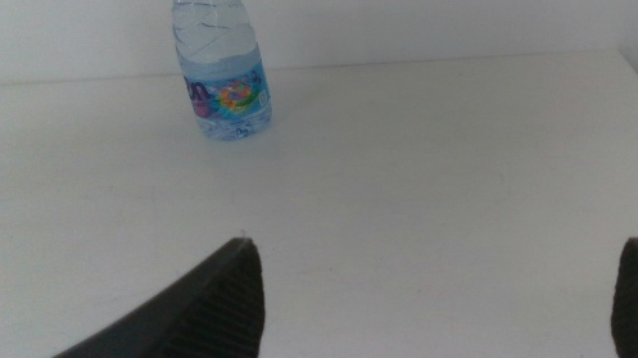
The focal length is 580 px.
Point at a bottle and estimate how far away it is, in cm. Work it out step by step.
Position in the image: (216, 41)
Endpoints: (176, 48), (251, 27)
Size in the image = √((251 − 176)² + (48 − 27)²) = 78 px
Real size ≈ 6.4 cm
Distance from the camera = focal length × real size / size in the image = 580 × 6.4 / 78 = 47.6 cm
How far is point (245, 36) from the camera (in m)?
0.496
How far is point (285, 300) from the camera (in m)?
0.346
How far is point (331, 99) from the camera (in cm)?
57.9
